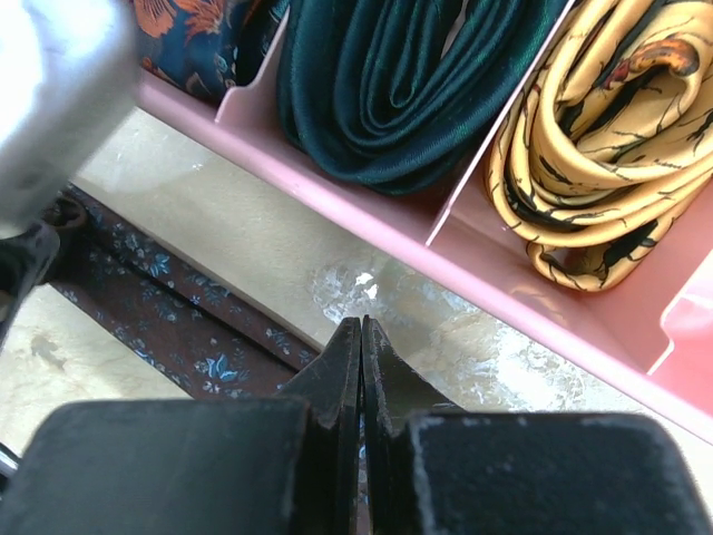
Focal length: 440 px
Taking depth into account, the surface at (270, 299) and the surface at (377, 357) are 10 cm apart.
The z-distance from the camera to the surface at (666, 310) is 11 cm.
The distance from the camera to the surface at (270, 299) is 20 cm.
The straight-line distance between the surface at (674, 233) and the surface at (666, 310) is 3 cm.
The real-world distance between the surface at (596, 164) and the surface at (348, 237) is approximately 11 cm.
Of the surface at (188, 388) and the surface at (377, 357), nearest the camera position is the surface at (377, 357).
